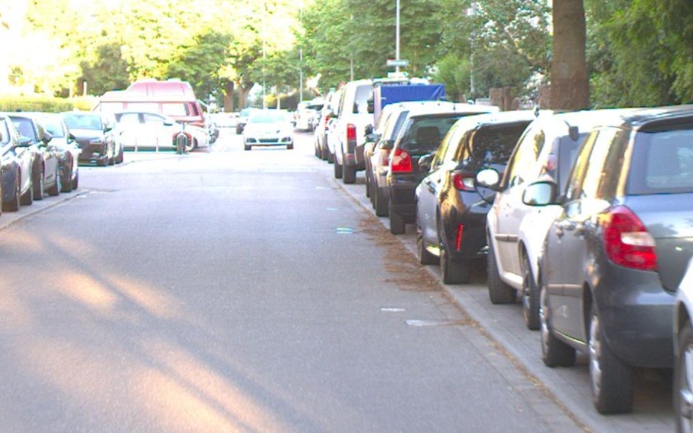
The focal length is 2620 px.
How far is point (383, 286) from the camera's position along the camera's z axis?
22.9 m

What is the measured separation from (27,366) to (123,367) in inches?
24.7

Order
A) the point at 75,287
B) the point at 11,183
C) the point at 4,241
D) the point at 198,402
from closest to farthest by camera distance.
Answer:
the point at 198,402
the point at 75,287
the point at 4,241
the point at 11,183

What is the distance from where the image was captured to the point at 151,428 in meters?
12.6

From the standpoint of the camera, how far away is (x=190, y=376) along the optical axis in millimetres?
15138

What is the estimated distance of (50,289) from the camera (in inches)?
888

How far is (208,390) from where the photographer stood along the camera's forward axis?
47.2 ft

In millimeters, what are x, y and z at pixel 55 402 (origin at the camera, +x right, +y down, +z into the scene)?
(-1527, 966, 13778)

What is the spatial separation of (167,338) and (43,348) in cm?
94

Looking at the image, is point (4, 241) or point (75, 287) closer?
point (75, 287)

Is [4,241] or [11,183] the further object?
[11,183]

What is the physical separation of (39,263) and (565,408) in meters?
13.1

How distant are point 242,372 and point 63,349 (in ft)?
6.71

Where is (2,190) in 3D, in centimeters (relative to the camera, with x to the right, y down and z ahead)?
(-429, -32, 3264)

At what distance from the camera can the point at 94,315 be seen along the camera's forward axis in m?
19.9

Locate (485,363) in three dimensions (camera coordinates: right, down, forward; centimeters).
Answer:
(85, 90, 1622)

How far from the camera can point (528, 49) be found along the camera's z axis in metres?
54.4

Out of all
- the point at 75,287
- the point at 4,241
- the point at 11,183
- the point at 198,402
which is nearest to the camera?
the point at 198,402

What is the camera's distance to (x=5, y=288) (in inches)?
906

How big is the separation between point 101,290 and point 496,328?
191 inches

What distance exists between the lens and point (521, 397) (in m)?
14.3

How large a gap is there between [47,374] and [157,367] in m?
0.73
